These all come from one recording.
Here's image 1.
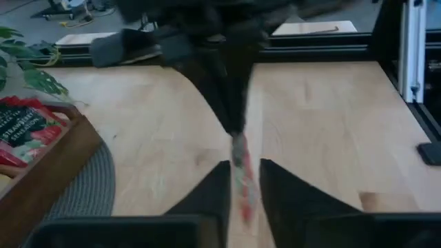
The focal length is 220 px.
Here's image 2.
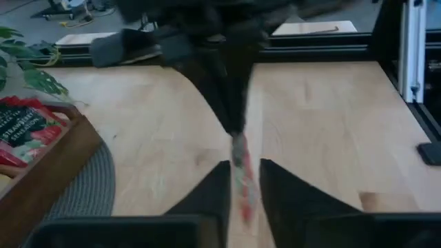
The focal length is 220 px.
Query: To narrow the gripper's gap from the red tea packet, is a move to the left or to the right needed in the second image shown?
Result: left
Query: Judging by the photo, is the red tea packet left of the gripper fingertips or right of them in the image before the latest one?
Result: left
